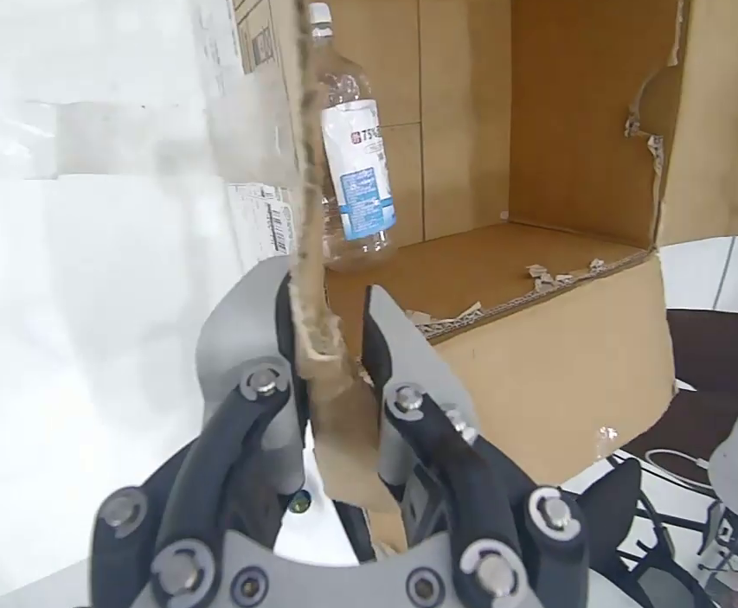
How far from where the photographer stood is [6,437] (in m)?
0.283

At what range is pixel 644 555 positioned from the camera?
1610 millimetres

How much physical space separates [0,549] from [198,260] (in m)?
0.289

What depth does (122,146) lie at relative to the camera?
26.8 centimetres

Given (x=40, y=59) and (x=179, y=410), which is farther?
(x=179, y=410)

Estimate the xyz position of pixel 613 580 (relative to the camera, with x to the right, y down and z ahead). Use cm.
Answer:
(88.0, 99.4, 148.3)

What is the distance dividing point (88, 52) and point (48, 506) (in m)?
0.347

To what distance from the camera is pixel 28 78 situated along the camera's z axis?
0.756ft

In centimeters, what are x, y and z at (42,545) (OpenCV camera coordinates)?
(-27.4, 20.4, 31.8)

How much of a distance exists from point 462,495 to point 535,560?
0.58 inches

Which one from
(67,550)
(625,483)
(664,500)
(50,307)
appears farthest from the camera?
(664,500)

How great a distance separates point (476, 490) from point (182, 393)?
328mm

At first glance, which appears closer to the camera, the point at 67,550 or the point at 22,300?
the point at 22,300

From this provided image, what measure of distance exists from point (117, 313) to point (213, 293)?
73 millimetres

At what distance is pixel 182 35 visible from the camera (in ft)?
0.874

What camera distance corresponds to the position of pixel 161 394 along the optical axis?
0.335 m

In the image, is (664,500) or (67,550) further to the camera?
(664,500)

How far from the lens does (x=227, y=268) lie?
33.2 cm

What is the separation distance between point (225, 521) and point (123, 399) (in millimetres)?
312

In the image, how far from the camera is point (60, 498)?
1.035 feet

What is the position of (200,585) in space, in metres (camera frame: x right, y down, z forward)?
(-0.023, 0.039, 0.054)

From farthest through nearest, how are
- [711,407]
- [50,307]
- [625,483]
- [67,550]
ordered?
[625,483]
[711,407]
[67,550]
[50,307]

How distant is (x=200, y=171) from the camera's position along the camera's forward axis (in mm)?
299
